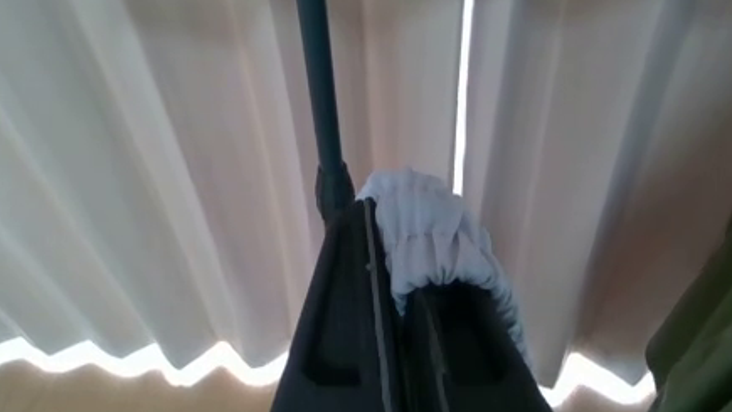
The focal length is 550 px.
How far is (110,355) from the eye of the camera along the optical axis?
4.000ft

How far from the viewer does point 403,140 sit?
740mm

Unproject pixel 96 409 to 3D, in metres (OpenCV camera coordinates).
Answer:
(-0.608, 0.460, 1.174)

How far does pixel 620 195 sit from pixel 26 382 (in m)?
1.319

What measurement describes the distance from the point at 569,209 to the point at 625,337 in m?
0.424

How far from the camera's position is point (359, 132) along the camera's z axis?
0.718 metres

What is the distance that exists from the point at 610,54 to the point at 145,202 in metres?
0.685

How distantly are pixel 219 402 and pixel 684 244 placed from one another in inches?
37.56

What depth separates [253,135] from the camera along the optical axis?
29.50 inches

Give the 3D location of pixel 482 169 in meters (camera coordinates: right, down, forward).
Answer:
(0.154, -0.048, 0.745)

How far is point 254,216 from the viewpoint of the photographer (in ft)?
2.842

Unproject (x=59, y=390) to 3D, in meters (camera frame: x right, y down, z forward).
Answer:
(-0.714, 0.431, 1.211)

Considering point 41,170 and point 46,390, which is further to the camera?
point 46,390

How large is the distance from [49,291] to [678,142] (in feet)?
3.663

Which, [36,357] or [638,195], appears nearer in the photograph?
[638,195]

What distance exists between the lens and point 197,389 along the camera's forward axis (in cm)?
119.6

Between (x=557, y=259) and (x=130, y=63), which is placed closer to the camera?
(x=130, y=63)

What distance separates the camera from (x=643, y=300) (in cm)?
98.3

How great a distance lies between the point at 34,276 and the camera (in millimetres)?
1020

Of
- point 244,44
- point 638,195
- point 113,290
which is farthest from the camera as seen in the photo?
point 113,290

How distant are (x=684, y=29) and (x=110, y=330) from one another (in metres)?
1.141

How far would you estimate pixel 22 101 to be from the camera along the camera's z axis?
721mm

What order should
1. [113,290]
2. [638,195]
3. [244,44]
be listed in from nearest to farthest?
[244,44] < [638,195] < [113,290]
